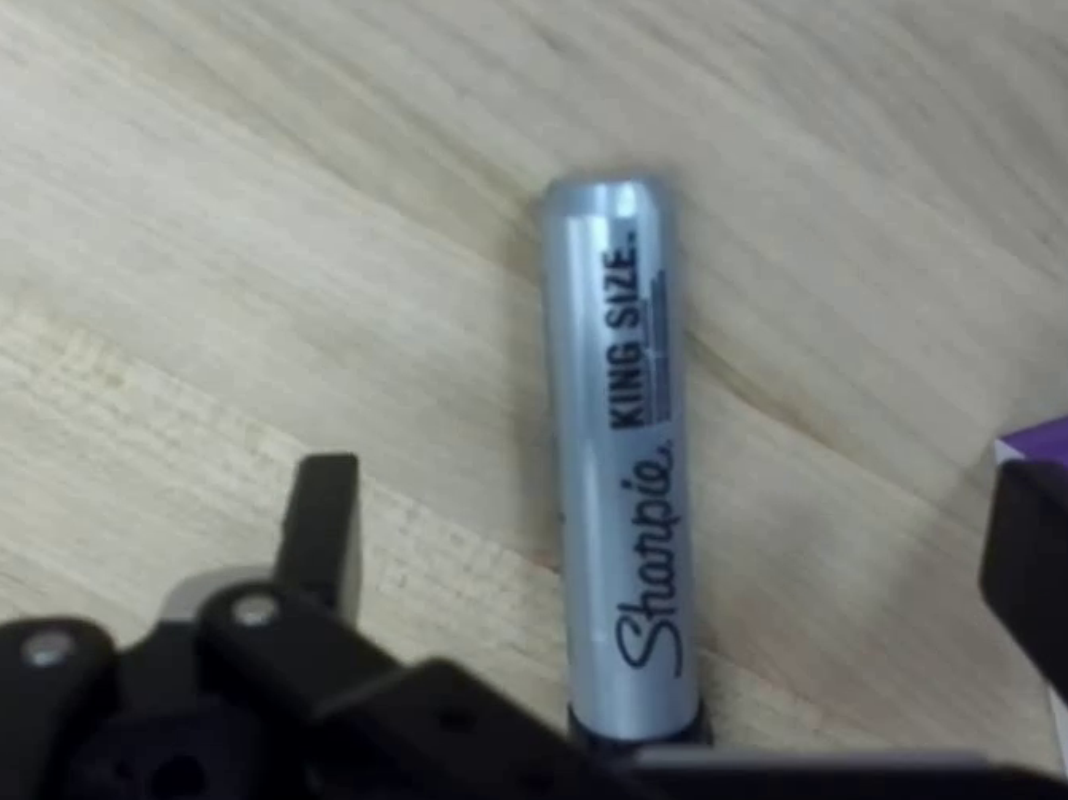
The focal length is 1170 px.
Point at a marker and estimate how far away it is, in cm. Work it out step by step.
Location: (611, 229)
Edge pixels: (557, 466), (684, 459)
Size in the image = √((684 − 557)² + (466 − 459)²) = 127 px
Physical size ≈ 1.9 cm
Depth = focal length × physical size ÷ size in the image = 1170 × 1.9 ÷ 127 = 17.5 cm
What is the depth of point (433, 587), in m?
0.204
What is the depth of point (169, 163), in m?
0.183
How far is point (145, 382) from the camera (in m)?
0.192
